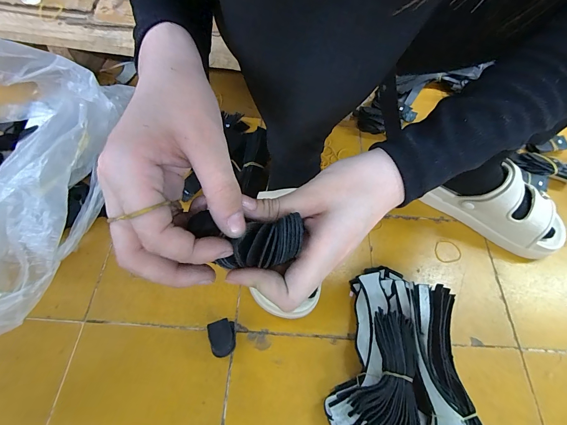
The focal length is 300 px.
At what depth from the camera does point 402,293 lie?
1.303 ft

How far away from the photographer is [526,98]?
20.0 centimetres

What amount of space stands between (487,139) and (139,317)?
0.44 m

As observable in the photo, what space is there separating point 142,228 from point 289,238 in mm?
77

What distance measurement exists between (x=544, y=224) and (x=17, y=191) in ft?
2.19

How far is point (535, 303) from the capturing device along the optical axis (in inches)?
17.97

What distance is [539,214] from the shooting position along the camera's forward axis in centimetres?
45.1

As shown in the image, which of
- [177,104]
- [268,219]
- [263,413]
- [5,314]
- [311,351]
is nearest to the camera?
[177,104]

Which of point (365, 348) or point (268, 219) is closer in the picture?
point (268, 219)

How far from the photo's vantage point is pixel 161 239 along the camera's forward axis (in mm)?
149

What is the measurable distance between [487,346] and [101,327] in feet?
1.74

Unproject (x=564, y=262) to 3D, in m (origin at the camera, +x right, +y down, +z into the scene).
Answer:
(0.461, 0.082, 0.492)

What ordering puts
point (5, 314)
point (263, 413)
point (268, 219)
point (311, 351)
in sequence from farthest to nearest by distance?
point (311, 351) → point (263, 413) → point (5, 314) → point (268, 219)

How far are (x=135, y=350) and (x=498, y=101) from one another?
463 mm

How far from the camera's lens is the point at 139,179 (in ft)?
0.48

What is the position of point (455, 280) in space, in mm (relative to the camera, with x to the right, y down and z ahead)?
(267, 106, 465)

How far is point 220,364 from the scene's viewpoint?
0.39m

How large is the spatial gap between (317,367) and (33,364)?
0.37m

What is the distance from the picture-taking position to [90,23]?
0.52m

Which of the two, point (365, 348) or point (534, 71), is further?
point (365, 348)

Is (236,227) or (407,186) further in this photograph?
(407,186)

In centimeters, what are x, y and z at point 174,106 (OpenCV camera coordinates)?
(-5.8, -5.6, 15.8)

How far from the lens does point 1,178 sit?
303 mm
